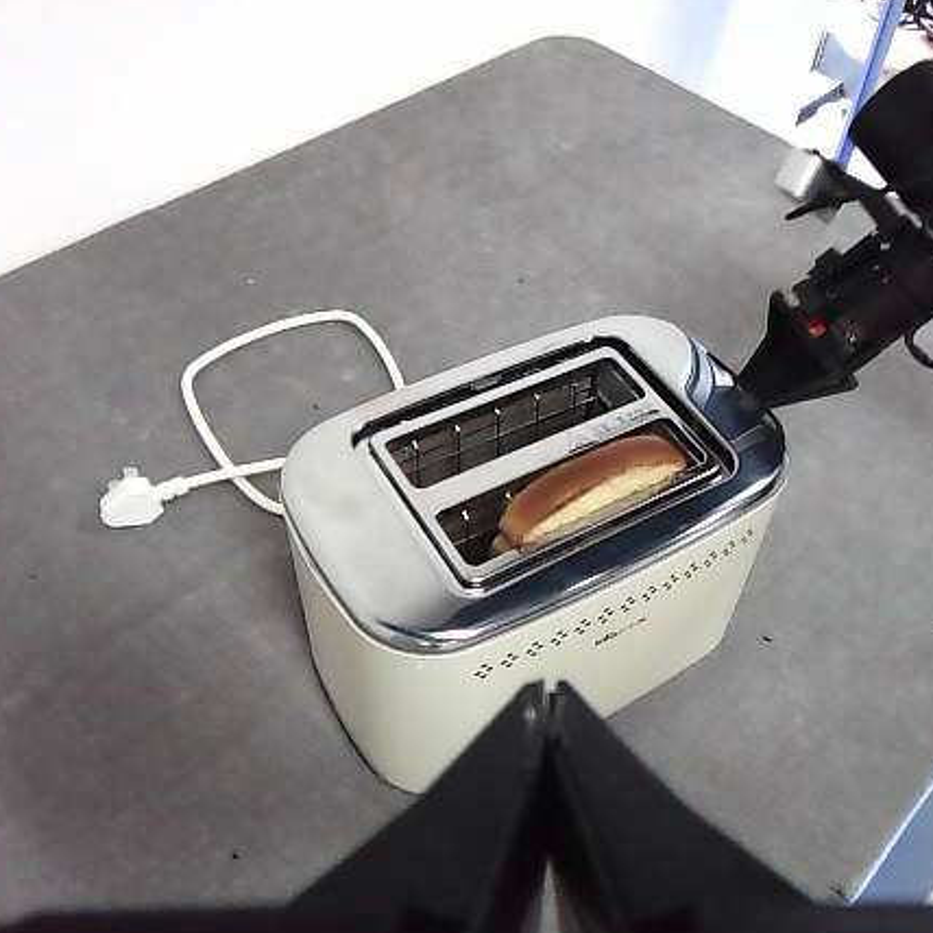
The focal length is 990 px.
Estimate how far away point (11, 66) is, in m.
0.724
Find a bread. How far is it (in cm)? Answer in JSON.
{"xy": [620, 474], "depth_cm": 47.6}
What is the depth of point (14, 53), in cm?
72.0
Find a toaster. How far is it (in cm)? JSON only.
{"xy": [430, 622], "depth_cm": 42.6}
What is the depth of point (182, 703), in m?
0.586
